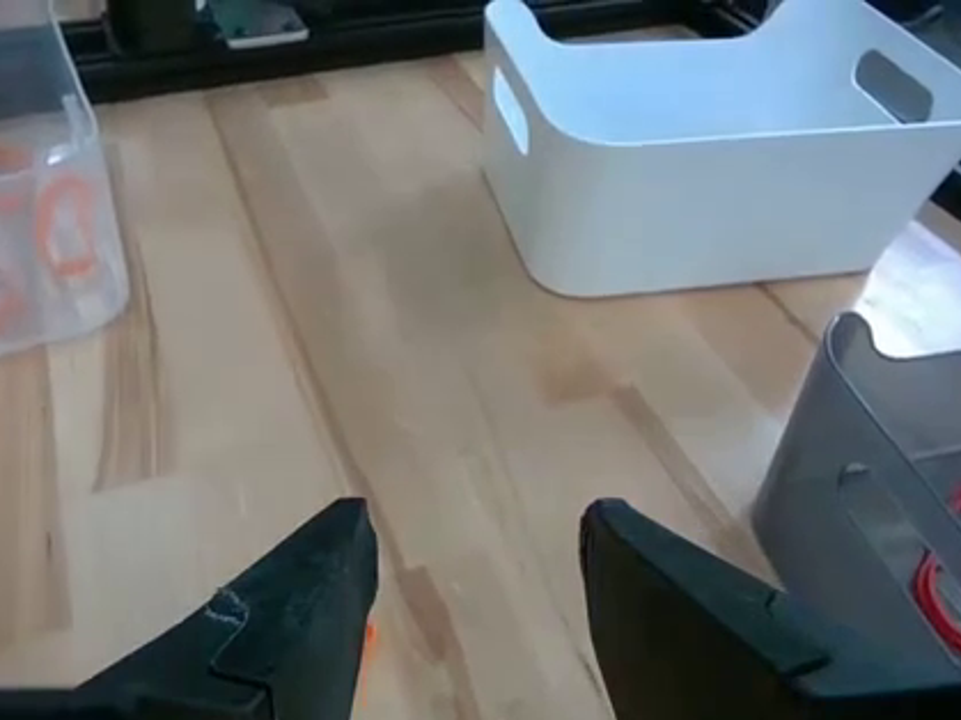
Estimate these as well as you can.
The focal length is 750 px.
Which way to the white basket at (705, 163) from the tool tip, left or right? right
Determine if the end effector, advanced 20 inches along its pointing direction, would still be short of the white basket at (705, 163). no
